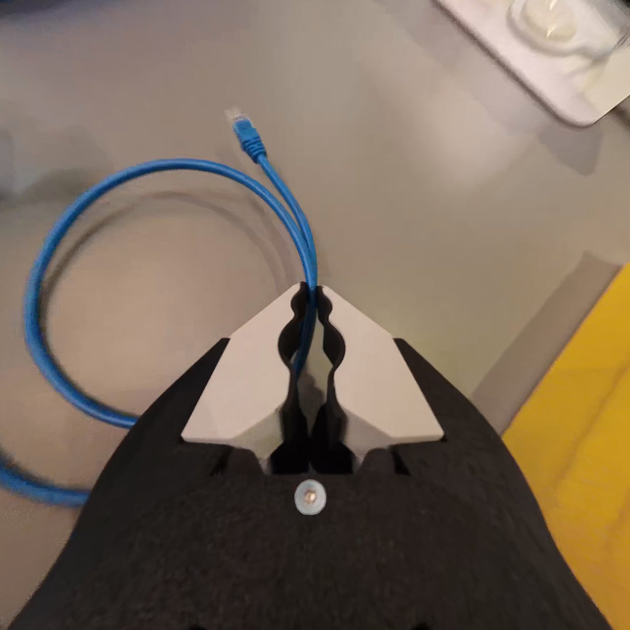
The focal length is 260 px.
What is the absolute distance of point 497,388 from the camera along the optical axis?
0.589ft

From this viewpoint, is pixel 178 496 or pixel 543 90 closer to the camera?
pixel 178 496

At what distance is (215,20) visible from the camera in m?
0.228

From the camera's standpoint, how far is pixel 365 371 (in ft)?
0.268

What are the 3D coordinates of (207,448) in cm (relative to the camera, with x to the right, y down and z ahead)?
(-2.5, 3.1, 6.2)

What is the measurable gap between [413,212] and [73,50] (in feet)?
0.941

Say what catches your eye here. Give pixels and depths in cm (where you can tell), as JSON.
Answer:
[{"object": "free plug", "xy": [250, 135], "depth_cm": 17.3}, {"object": "blue cord", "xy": [37, 306]}]

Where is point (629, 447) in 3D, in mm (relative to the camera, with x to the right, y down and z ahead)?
(121, 51, 101)

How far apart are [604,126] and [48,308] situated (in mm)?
492

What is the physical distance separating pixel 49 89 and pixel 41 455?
0.245 metres

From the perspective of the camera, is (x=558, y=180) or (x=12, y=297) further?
(x=558, y=180)

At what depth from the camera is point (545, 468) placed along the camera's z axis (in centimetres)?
12.3

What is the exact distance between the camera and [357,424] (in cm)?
6.8

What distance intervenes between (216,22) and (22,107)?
0.544 ft

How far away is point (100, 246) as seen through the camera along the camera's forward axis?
16.7 centimetres

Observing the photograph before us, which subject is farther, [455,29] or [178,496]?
[455,29]

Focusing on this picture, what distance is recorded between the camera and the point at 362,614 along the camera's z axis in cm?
3.7

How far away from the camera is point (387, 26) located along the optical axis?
10.08 inches
